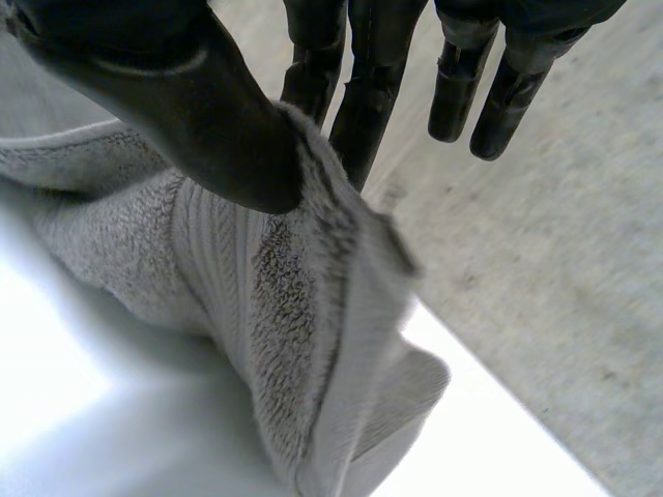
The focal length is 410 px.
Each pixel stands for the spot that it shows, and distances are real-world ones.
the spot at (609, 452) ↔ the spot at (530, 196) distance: 33.5 cm.
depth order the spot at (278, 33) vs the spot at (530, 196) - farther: The spot at (278, 33).
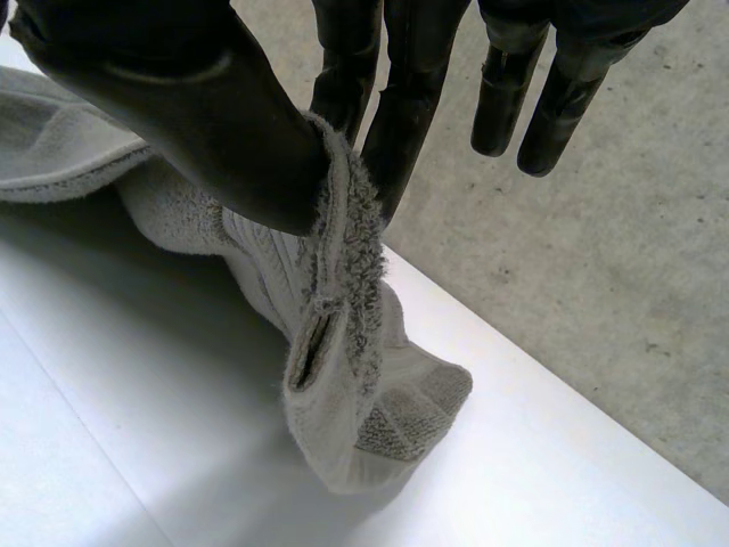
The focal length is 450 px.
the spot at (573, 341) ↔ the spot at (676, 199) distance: 21.6 cm.
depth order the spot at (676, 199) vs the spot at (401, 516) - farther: The spot at (676, 199).
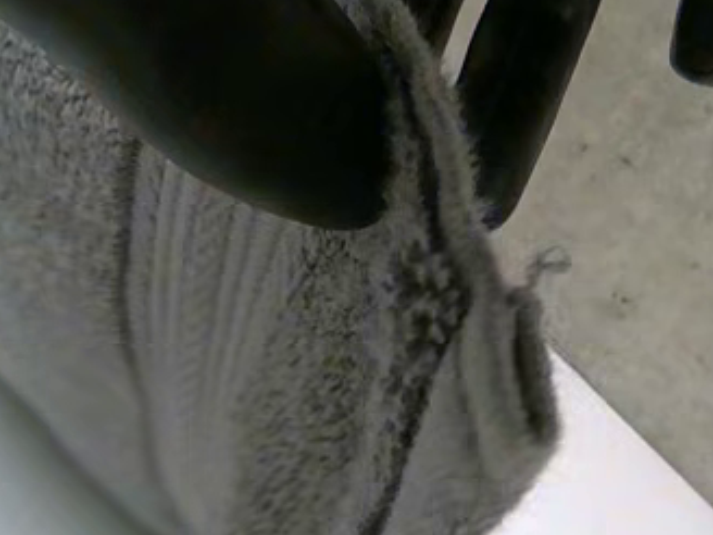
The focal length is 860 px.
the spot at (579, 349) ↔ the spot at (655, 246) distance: 11.4 cm.
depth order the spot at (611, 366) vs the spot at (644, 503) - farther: The spot at (611, 366).
